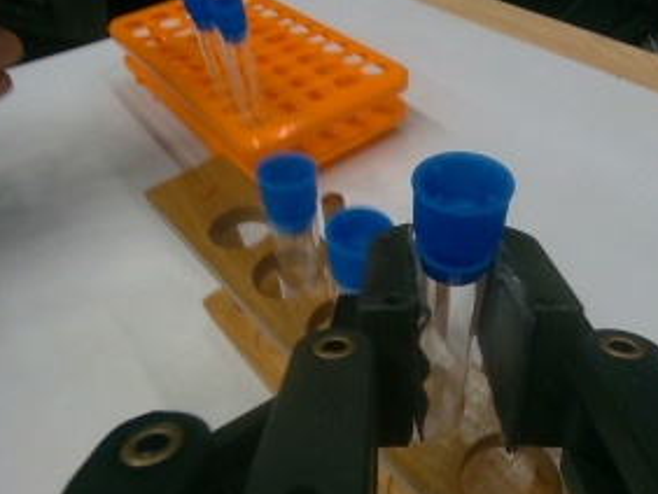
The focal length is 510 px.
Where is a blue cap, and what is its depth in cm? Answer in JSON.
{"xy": [463, 180], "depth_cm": 7.3}
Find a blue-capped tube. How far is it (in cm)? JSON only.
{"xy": [229, 3], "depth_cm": 24.2}
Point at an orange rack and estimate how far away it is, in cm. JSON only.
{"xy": [332, 82], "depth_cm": 32.4}
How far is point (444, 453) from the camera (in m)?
0.121
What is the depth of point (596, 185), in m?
0.314
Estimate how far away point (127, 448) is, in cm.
5.3
